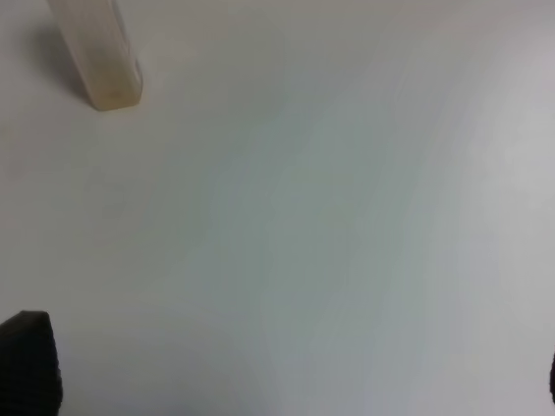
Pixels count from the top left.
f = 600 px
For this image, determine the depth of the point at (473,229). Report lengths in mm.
420 millimetres.

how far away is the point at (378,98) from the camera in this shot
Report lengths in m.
0.493 metres.

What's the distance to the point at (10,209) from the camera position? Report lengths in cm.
42.5 centimetres.

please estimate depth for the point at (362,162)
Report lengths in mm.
454 millimetres.

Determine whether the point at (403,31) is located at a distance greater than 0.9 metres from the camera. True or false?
False.

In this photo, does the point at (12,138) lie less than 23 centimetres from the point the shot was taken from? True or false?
False.

